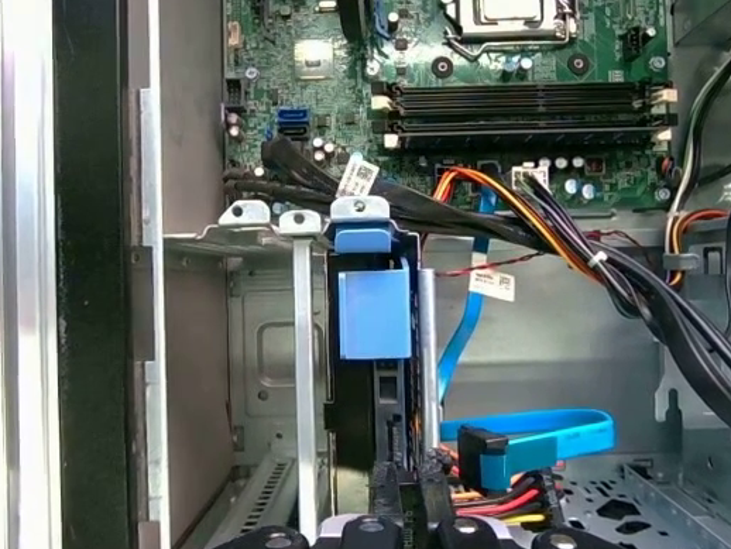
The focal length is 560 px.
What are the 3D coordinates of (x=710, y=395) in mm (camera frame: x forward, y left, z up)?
(199, -125, -44)

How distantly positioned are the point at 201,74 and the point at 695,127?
0.262 m

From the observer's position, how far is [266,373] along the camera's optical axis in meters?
0.320

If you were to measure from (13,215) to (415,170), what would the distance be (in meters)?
0.236

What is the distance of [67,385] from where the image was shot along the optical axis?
150 mm

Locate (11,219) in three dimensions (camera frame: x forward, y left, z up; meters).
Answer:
(0.327, 0.207, 0.032)

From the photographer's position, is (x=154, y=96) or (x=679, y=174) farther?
(x=679, y=174)

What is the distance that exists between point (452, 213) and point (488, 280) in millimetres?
41

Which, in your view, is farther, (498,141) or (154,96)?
(498,141)

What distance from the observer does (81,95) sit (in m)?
0.150

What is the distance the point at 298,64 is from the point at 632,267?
0.201 metres

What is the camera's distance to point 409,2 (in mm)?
306

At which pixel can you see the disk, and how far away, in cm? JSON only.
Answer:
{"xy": [377, 346], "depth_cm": 16.5}

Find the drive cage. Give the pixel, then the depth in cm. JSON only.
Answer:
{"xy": [261, 346], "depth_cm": 32.0}

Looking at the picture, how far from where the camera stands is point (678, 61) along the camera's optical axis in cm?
31.2

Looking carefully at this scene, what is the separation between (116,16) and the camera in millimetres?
150

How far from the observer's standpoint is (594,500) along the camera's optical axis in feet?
0.925

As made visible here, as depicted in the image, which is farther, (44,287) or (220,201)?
(44,287)

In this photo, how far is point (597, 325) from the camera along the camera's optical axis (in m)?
0.321
